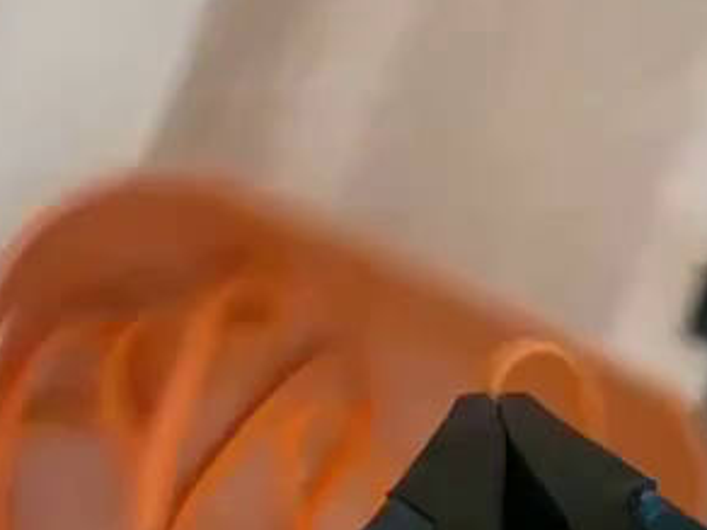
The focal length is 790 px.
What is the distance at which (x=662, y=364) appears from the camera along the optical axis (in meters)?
0.24

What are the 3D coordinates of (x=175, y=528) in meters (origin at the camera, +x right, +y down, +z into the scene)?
(-0.042, 0.062, 0.185)

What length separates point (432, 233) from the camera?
8.13 inches

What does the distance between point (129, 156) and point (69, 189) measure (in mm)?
15

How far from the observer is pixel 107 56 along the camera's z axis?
0.581 ft

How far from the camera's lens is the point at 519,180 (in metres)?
0.21

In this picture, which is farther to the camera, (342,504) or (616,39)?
(616,39)

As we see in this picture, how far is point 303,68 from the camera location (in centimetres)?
19.2

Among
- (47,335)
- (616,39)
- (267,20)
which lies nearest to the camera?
(47,335)

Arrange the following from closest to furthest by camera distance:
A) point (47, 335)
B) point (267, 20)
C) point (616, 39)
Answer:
1. point (47, 335)
2. point (267, 20)
3. point (616, 39)

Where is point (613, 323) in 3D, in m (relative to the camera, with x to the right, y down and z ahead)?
(0.078, 0.017, 0.229)

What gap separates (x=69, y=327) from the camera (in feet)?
0.55

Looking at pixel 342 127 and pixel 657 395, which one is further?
pixel 342 127

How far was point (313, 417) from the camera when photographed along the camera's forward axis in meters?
0.19

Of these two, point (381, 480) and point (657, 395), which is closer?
point (657, 395)

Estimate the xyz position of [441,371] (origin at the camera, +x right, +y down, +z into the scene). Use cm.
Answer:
(2.3, 2.7, 19.8)

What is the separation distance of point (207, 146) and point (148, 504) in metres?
0.08

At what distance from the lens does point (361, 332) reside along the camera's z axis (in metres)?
0.19

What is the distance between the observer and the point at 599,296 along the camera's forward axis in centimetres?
22.7

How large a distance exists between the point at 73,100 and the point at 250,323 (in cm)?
6.2

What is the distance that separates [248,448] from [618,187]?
0.13 metres

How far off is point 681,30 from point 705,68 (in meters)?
0.01

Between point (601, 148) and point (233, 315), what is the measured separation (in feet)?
0.38
